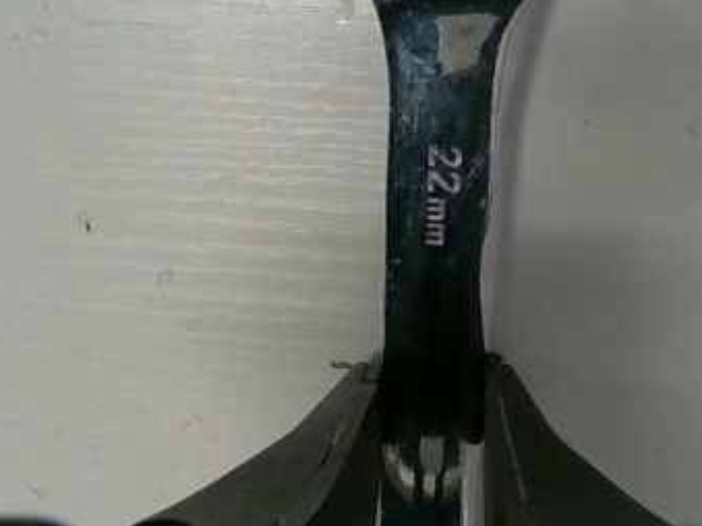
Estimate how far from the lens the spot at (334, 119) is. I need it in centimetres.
13.7 centimetres
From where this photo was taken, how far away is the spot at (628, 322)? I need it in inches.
5.4 inches
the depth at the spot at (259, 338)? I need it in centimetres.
15.3 centimetres
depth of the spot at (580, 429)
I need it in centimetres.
14.7 centimetres
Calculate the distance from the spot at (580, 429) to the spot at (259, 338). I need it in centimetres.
6.2 centimetres
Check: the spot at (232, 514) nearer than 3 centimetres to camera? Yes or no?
no
